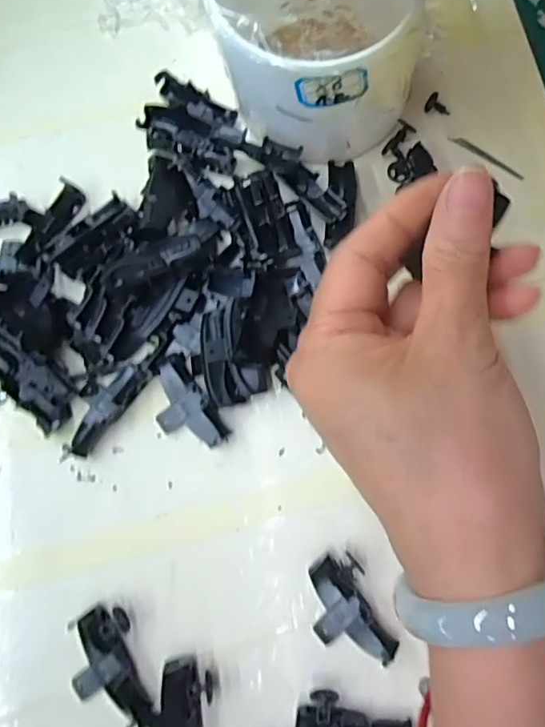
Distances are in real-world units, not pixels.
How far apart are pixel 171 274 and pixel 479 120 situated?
0.537 ft

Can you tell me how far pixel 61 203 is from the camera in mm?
254

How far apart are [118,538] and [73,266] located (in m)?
0.11

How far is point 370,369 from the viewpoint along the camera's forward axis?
15.4 centimetres

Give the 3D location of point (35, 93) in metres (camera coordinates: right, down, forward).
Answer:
(-0.119, -0.138, 0.275)

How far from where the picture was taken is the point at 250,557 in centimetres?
23.4

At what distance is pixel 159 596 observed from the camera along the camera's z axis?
0.24 m

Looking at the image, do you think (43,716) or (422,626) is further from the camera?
(43,716)

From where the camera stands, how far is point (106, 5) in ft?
0.90

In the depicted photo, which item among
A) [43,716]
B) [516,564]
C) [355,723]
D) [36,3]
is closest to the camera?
[516,564]

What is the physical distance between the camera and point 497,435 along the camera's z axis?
13.9 cm

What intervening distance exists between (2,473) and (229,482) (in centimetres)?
9.3

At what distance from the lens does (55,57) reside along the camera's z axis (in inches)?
10.87

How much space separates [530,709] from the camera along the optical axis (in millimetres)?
161

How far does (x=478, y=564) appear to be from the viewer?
0.14 m

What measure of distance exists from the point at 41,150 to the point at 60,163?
0.01 m

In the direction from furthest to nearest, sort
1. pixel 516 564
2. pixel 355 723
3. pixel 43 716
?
pixel 43 716
pixel 355 723
pixel 516 564

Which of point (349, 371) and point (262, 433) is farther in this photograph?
point (262, 433)

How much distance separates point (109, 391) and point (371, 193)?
0.14m

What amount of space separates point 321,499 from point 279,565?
29mm

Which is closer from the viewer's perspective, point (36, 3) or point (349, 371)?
point (349, 371)

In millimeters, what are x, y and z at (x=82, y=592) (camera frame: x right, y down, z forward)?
(-70, 84, 242)

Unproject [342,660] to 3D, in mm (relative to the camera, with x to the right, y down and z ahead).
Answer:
(28, 107, 225)
